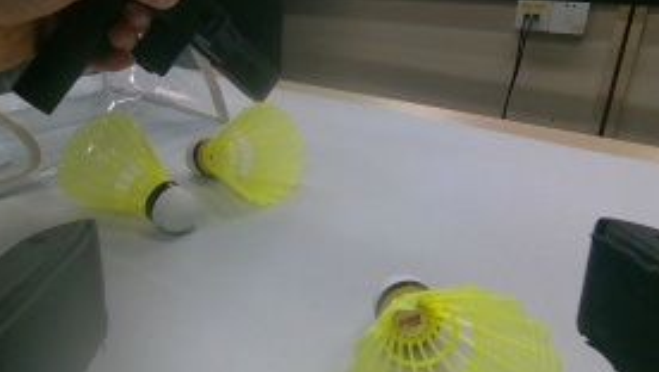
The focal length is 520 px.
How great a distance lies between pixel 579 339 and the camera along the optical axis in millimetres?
221

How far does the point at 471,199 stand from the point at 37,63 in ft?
0.87

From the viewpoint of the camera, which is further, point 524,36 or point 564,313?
point 524,36

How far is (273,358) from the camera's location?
20.6 centimetres

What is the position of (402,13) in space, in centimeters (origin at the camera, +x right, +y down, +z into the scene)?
(21.6, -52.1, 160.0)

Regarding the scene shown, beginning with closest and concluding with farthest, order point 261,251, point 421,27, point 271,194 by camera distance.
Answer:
point 261,251 → point 271,194 → point 421,27

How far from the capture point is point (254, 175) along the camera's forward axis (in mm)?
343

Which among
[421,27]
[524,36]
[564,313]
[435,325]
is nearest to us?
[435,325]

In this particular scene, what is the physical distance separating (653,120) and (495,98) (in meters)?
0.39

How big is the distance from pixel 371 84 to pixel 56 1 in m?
1.55

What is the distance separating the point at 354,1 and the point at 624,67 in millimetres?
787

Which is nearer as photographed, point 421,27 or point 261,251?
point 261,251

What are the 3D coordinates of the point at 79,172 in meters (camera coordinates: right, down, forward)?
(-0.143, -0.008, 0.288)

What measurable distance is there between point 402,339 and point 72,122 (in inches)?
15.27

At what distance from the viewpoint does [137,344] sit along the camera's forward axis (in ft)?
0.69

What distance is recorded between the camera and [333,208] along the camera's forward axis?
0.33m

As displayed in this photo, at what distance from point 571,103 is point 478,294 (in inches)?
56.41

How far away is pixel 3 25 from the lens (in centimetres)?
23.3

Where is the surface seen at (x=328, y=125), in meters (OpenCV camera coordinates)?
(-0.002, -0.054, 0.471)

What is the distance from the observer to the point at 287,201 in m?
0.33

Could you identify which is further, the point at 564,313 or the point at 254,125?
the point at 254,125

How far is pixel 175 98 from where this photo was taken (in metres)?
0.50

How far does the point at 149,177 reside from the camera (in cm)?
29.4
